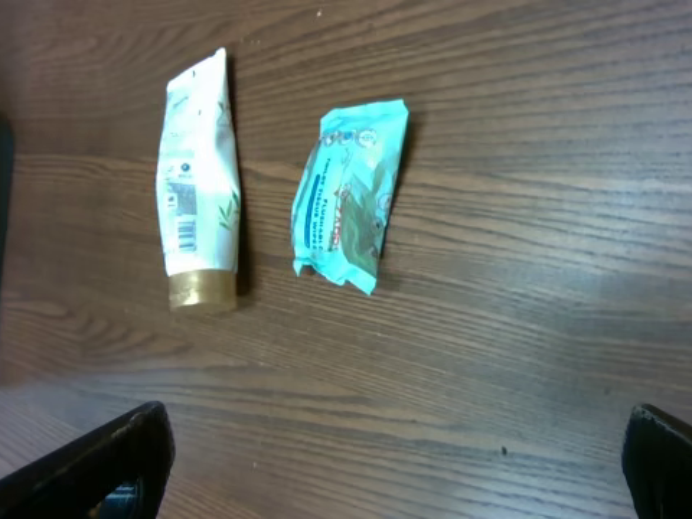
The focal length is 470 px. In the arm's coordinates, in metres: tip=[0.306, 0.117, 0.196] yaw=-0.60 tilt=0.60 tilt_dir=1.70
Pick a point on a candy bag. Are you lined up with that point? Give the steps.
Candy bag: at (339, 214)
Where the gripper would land if lowered straight down: (538, 316)
Error right in the image ~ -0.113 m
Error up in the image ~ 0.063 m
Image right, in the arm's axes = (cos(yaw), sin(yaw)) = (cos(-0.60), sin(-0.60)) = (0.825, -0.565)
Image up, in the arm's axes = (-sin(yaw), cos(yaw)) = (0.565, 0.825)
Move = error right * image right + error up * image up = -0.113 * (0.825, -0.565) + 0.063 * (0.565, 0.825) = (-0.058, 0.116) m
Target = tip + move = (0.306, 0.117) + (-0.058, 0.116) = (0.248, 0.233) m
Distance to move = sqrt((-0.058)**2 + 0.116**2) = 0.130 m
Lined up (within 0.02 m)? 0.130 >= 0.02, so no
